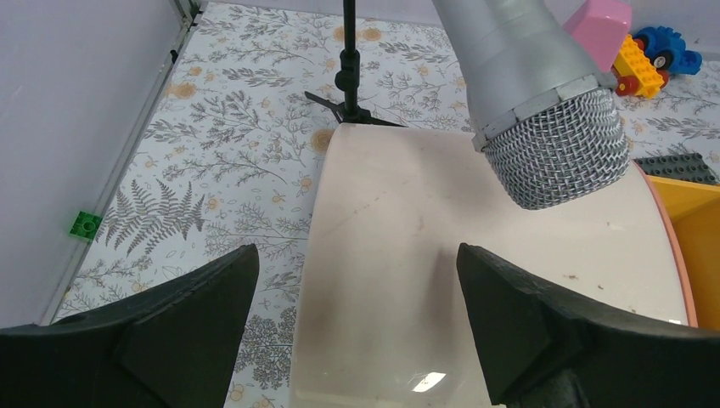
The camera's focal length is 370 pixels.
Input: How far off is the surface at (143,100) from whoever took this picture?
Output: About 21.2 in.
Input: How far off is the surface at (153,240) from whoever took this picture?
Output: About 16.8 in.
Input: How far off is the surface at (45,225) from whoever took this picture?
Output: About 16.5 in.
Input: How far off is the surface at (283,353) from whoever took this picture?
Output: About 14.9 in.
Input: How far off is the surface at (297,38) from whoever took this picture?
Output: About 22.2 in.
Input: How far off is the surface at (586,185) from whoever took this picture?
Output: About 4.6 in.
